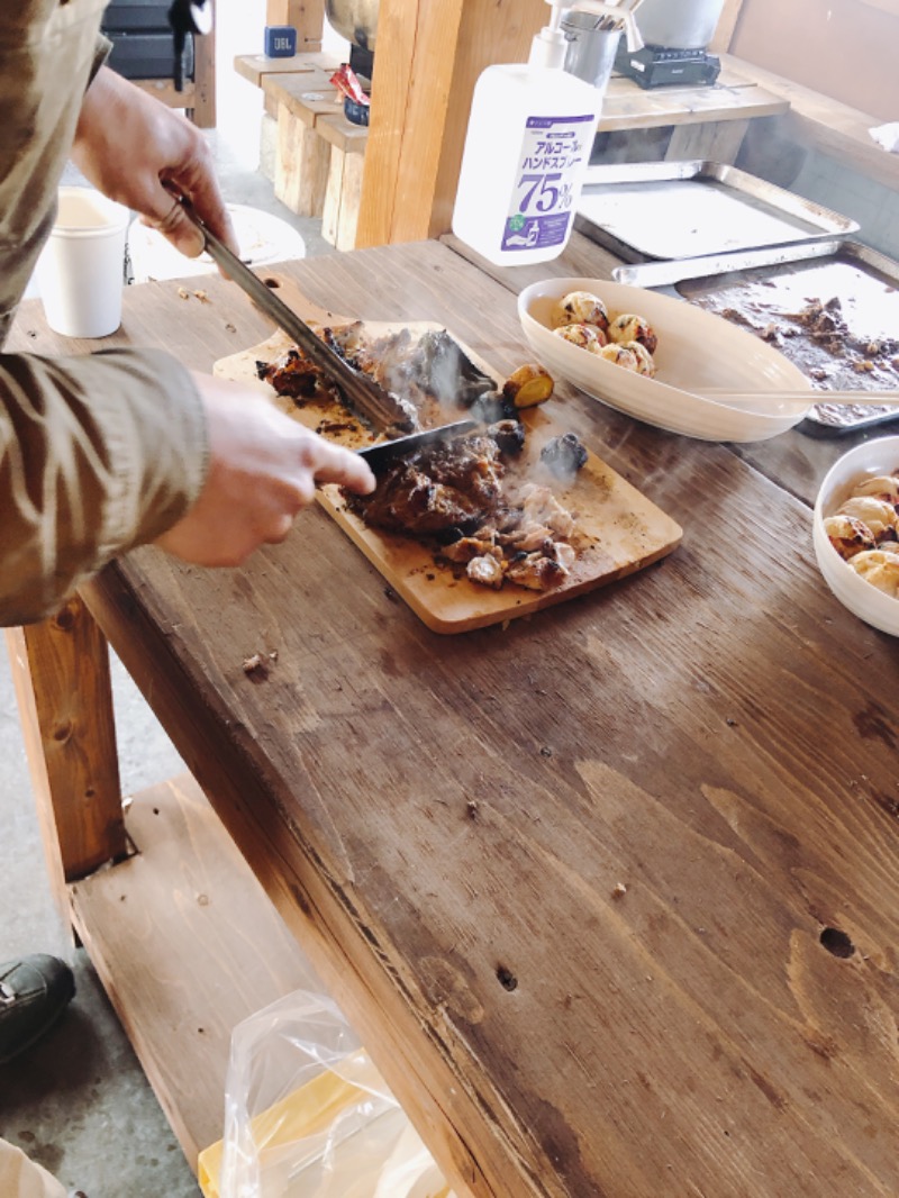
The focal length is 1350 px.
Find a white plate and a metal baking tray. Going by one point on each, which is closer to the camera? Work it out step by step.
White plate: at (677, 363), depth ≈ 114.8 cm
Metal baking tray: at (695, 211), depth ≈ 148.0 cm
Comparison: 114.8 < 148.0
Answer: white plate
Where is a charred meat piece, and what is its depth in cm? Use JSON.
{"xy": [474, 509], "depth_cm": 92.8}
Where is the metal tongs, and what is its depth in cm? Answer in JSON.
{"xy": [305, 334], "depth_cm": 94.6}
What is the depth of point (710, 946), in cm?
73.9
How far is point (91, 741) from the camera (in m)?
1.144
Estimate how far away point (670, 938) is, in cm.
73.9
